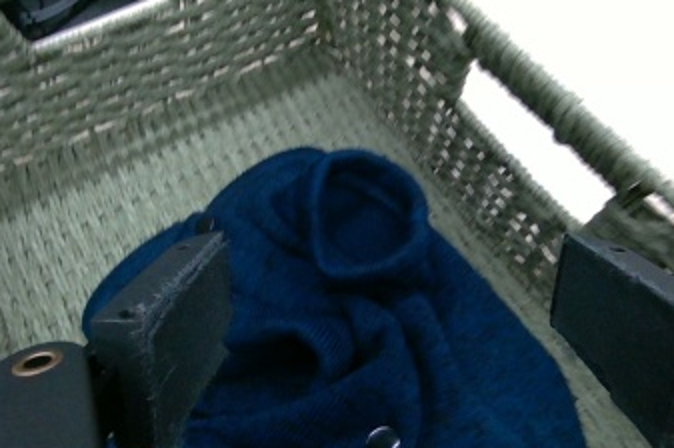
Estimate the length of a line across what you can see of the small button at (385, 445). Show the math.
True size ≈ 1.2 cm
Opposite edges: (367, 445), (401, 445)
Size in pixels = 401 - 367 = 34 px
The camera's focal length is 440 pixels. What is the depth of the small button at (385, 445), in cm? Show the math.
Depth = focal length × true size / size in pixels = 440 × 1.2 / 34 = 15.5 cm
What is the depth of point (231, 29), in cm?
27.5
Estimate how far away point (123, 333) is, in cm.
6.3
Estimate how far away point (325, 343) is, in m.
0.171
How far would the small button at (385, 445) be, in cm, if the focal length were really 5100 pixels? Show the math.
Depth = focal length × true size / size in pixels = 5100 × 1.2 / 34 = 180.0 cm
